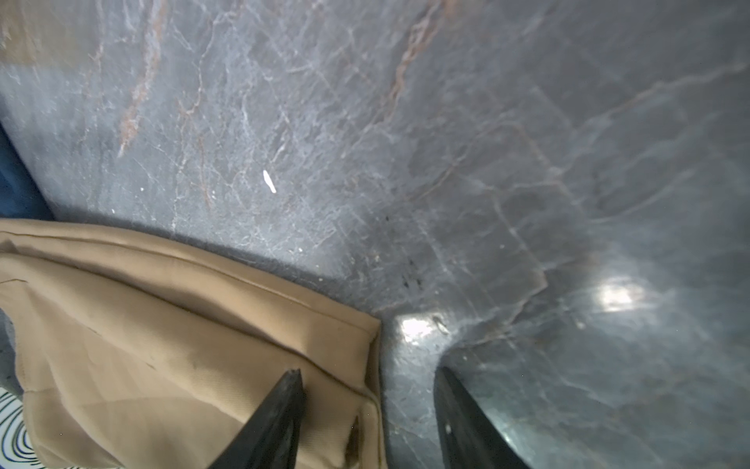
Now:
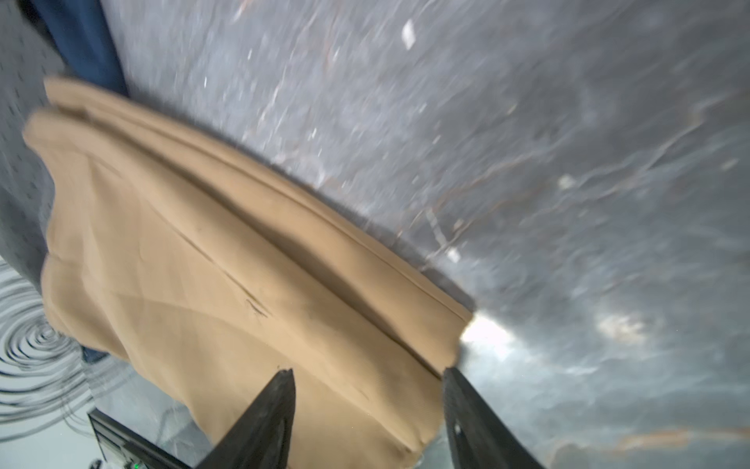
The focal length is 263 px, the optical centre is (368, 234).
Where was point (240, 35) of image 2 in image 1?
[128, 170]
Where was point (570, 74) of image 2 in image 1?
[420, 230]
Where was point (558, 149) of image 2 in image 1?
[428, 298]
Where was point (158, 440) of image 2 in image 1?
out of view
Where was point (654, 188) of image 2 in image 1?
[521, 341]
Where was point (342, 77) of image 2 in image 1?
[225, 216]
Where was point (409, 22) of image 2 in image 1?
[267, 171]
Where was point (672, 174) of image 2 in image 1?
[533, 331]
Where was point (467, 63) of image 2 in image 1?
[327, 212]
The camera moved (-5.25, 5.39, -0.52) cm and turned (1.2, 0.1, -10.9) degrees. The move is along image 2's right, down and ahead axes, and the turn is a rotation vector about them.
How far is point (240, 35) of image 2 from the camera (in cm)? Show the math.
In image 1: (128, 170)
Lens distortion: small, but non-square pixels can throw off triangulation
Depth ≈ 15.5 cm
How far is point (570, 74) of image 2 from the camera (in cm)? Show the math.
In image 1: (420, 230)
Lens distortion: small, but non-square pixels can throw off triangulation
Depth ≈ 8.8 cm
